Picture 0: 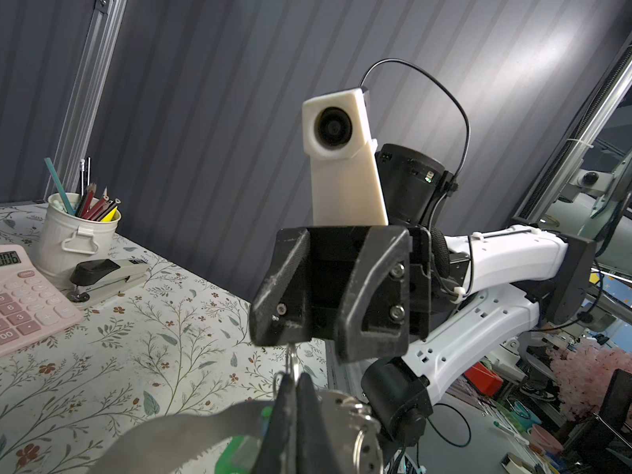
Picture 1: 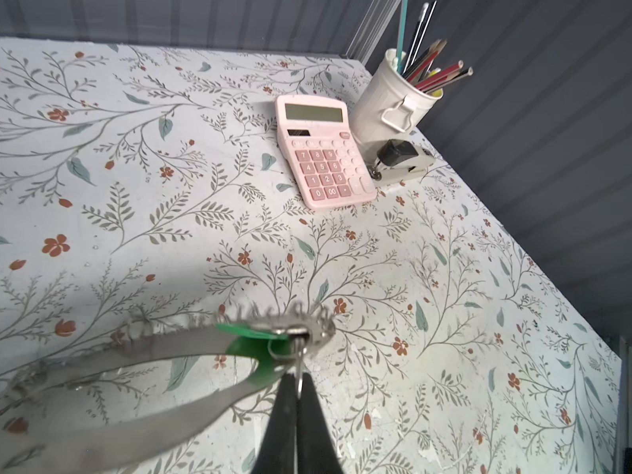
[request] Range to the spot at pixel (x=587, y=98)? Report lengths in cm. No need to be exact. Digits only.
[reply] 44
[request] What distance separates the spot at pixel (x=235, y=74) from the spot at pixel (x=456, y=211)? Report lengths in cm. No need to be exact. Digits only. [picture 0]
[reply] 59
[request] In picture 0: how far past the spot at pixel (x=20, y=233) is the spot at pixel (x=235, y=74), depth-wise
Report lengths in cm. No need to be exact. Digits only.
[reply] 15
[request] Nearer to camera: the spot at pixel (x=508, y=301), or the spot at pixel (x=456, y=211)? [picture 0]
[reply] spot at pixel (x=508, y=301)
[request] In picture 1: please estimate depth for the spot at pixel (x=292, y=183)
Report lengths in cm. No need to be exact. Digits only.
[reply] 33
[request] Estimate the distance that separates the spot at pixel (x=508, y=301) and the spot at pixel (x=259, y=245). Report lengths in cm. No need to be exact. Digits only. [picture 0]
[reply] 49
